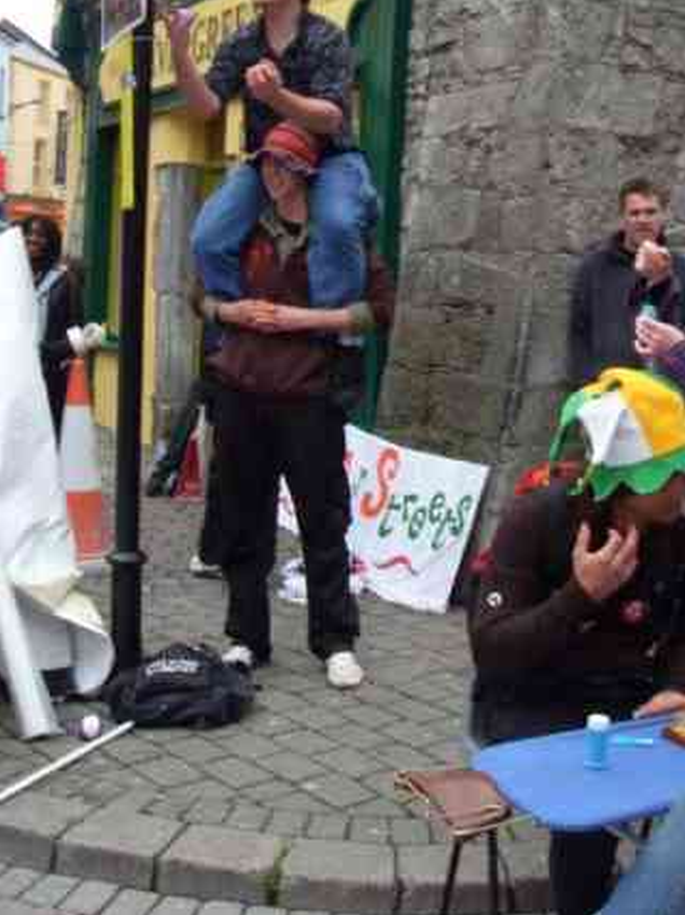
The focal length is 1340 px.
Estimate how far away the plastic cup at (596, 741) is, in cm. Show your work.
Endpoints: (600, 713), (593, 769)
Real span ≈ 10.1 cm
Span in the image = √((600 − 593)² + (769 − 713)²) = 56 px
Distance = focal length × real span ÷ span in the image = 1340 × 10.1 ÷ 56 = 241.7 cm
